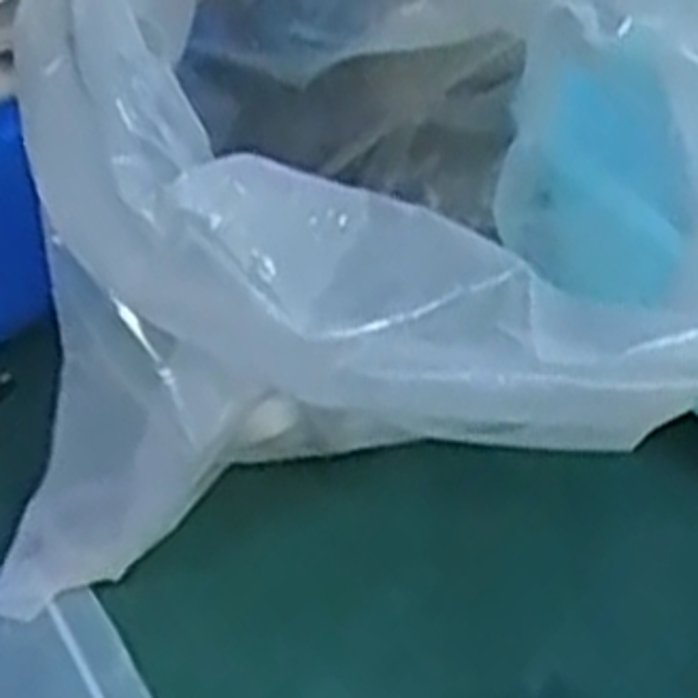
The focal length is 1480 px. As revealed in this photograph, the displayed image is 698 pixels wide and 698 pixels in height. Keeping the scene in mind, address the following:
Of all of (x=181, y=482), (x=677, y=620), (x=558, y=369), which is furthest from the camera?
(x=677, y=620)

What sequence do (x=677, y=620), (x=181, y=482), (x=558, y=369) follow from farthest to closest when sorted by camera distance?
(x=677, y=620) > (x=181, y=482) > (x=558, y=369)

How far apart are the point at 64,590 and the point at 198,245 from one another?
14.3 centimetres

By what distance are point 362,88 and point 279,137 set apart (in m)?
0.03

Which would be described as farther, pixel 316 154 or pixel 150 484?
pixel 316 154

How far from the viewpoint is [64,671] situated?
36.0 centimetres

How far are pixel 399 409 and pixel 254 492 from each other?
0.12 metres

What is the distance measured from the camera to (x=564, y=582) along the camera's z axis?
1.338 feet

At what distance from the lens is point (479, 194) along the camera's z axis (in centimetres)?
42.0

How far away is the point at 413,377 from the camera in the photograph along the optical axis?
29.0 cm

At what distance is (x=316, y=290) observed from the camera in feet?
0.90

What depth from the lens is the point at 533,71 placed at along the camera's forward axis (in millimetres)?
385

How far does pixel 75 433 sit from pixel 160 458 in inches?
1.49

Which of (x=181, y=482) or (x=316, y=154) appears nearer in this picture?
(x=181, y=482)

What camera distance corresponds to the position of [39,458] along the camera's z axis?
392 millimetres

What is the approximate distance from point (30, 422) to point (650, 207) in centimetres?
17.5

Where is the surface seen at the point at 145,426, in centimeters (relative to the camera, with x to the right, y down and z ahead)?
(-4.9, 1.9, 36.1)

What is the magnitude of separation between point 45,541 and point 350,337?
138 millimetres

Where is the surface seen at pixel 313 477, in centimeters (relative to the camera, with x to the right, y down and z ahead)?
(-1.0, 3.6, 41.6)

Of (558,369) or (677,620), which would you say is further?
(677,620)

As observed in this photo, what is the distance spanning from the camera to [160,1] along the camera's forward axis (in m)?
0.33

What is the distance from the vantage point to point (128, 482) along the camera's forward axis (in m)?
0.37

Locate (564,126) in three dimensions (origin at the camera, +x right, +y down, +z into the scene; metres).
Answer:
(0.056, -0.057, 0.382)
